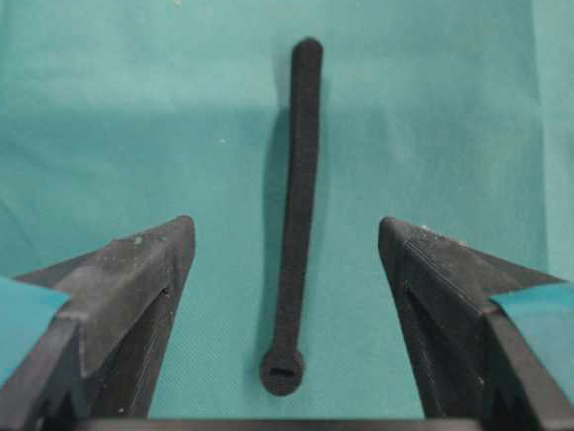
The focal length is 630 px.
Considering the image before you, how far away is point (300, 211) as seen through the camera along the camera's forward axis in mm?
269

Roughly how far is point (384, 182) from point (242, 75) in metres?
0.086

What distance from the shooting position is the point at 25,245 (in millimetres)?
284

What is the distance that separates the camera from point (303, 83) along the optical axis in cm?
28.3

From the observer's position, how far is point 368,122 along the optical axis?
28.9 cm

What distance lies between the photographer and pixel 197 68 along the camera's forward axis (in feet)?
0.994

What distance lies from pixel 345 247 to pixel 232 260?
0.166 feet

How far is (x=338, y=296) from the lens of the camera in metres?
0.273

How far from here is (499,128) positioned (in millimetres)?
289

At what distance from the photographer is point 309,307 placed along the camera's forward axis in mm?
272

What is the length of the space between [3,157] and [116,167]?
0.055m

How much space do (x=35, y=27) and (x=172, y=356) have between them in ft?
0.579

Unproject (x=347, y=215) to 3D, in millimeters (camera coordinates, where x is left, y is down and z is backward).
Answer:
(-27, 0, -280)

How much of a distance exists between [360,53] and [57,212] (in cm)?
16.0

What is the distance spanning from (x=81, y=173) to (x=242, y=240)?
0.083 m

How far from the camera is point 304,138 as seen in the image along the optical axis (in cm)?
27.5

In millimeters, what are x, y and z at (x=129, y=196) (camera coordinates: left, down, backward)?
(73, -9, -289)

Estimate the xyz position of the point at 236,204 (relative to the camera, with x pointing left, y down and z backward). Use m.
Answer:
(0.023, -0.005, -0.286)
